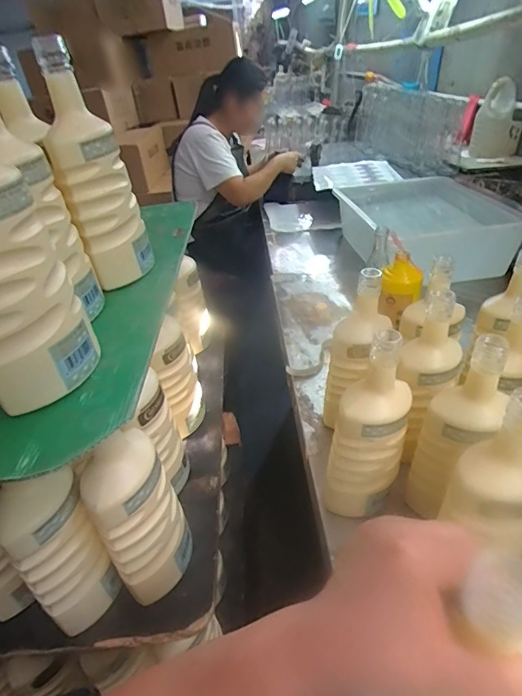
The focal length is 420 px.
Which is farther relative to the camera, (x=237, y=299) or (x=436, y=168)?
(x=237, y=299)

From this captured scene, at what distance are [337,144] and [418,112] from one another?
25.90 inches

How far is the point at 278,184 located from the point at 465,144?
71.4 cm

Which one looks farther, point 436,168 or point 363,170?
point 363,170

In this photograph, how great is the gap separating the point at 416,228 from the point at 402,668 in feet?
4.684

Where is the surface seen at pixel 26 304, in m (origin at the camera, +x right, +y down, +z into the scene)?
(-0.173, -0.032, 0.307)

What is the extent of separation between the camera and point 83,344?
36.7 centimetres

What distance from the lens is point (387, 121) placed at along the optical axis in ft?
5.278

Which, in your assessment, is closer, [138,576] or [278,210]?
[138,576]

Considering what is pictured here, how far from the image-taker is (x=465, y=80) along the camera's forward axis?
1851 mm

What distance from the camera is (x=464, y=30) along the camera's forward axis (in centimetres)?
112.0

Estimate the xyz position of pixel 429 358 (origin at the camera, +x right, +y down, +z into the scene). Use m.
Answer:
(0.213, 0.014, 0.528)

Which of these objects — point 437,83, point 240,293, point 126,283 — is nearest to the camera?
point 126,283

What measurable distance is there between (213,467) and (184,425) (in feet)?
0.260

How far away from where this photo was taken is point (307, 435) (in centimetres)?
66.5

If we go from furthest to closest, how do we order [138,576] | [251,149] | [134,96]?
[251,149] > [134,96] > [138,576]

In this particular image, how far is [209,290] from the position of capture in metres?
1.818

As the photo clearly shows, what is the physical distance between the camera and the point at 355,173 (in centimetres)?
158.1

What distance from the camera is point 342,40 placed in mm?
2024

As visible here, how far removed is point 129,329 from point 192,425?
0.862 feet

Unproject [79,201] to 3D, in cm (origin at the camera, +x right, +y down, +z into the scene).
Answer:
(-19.8, -15.9, 45.4)

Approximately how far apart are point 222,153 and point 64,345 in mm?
1348

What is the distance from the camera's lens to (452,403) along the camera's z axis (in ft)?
1.488
